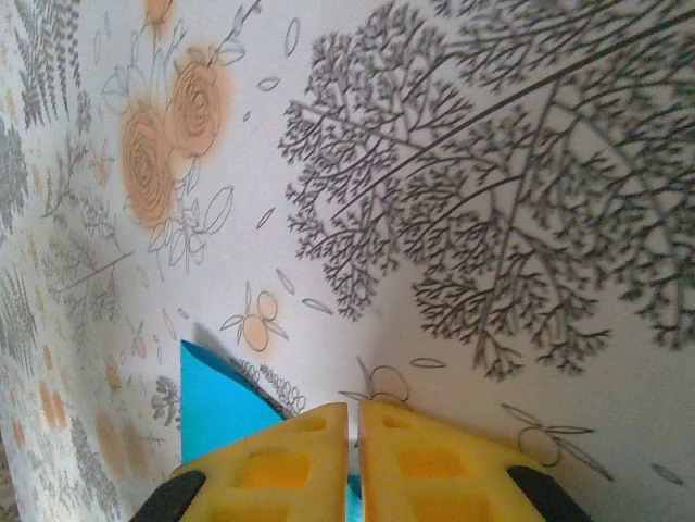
What's the depth of the surface at (x=430, y=189) in this frame (meters)? Leave out the unit.
Answer: 0.076
what is distance of the surface at (x=155, y=75) to the camera
(in meters) Leave out the unit.
Answer: 0.136
Report the depth value at the surface at (x=193, y=164). (in meters) Leave out the unit.
Answer: 0.129
